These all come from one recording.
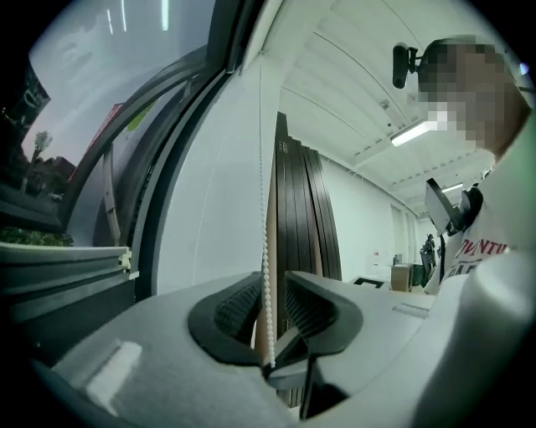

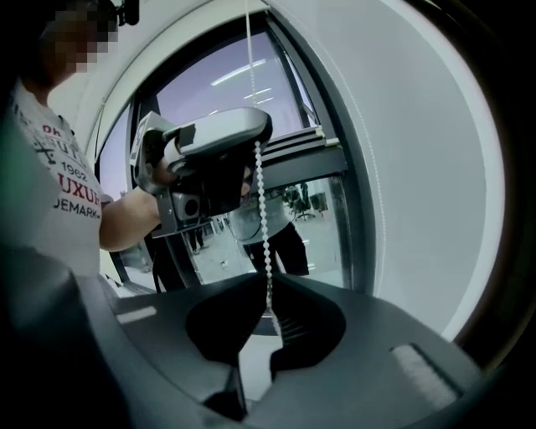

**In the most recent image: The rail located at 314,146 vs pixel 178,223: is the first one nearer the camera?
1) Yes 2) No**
2)

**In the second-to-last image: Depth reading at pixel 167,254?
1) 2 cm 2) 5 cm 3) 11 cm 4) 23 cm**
4)

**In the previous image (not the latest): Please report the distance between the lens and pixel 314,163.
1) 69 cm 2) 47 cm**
1)

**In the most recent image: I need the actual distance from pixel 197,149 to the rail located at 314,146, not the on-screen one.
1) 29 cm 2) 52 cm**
1)

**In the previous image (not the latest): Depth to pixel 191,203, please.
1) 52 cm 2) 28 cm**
2)

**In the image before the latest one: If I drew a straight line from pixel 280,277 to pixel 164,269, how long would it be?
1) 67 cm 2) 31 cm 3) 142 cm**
2)

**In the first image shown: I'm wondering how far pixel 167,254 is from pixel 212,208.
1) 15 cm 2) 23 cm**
1)

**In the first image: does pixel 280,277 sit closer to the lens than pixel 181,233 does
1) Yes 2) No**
2)

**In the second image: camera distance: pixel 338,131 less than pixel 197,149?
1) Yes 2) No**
2)

